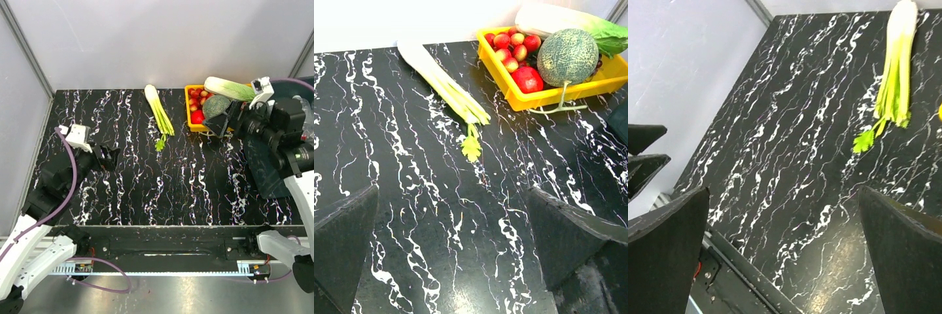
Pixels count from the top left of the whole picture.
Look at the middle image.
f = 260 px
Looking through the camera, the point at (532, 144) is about 22.3 in away.
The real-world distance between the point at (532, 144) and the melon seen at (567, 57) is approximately 7.3 in.
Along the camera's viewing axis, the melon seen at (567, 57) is 20.1 in out.
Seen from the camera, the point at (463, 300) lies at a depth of 14.8 in.
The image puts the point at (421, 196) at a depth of 17.6 in.
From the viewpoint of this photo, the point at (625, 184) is 22.1 in away.
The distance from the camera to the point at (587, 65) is 20.5 in.
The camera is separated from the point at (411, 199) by 17.3 in.
